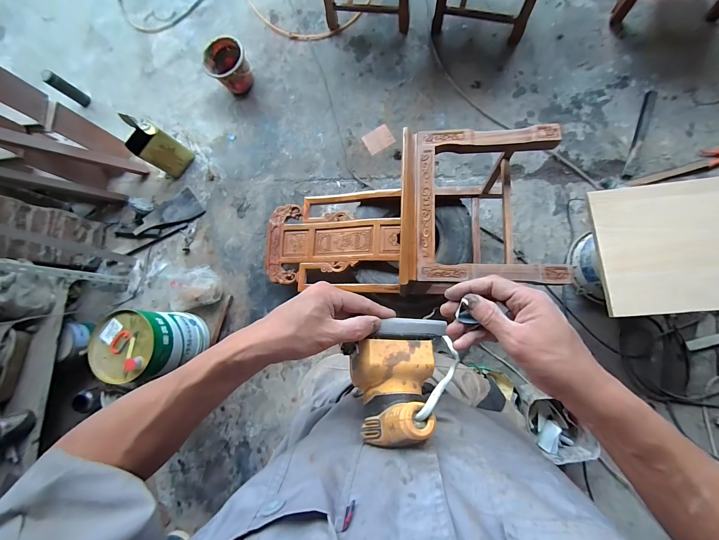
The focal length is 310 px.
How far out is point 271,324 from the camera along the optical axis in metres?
0.297

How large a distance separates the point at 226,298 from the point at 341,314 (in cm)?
124.5

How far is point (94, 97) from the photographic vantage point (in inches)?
63.67

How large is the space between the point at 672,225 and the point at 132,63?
237.8 cm

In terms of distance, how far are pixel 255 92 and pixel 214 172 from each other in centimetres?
46.3

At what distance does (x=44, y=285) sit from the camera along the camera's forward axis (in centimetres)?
119.8

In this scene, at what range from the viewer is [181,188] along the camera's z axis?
1.565 meters

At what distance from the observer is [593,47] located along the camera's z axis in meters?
1.331

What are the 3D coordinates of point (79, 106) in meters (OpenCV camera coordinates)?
(-1.480, -0.863, 1.620)

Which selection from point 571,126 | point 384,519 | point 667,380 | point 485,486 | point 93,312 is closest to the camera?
point 384,519

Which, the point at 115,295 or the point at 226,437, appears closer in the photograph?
the point at 226,437

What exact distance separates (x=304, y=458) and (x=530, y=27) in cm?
181.5

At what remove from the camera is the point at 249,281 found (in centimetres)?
144.8

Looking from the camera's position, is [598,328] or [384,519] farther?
[598,328]

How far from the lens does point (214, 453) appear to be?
134.8 cm

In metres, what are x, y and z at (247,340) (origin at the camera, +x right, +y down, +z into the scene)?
(-0.104, 0.066, 0.287)

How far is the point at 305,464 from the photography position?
310 mm

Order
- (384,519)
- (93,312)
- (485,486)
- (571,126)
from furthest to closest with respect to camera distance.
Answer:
(93,312) → (571,126) → (485,486) → (384,519)

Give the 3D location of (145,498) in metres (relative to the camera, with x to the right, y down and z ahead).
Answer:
(-0.167, 0.178, 0.239)

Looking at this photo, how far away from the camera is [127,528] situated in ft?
0.727

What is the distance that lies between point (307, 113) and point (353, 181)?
1.384ft

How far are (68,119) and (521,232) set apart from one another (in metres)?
1.969

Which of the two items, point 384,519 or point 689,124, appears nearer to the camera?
point 384,519
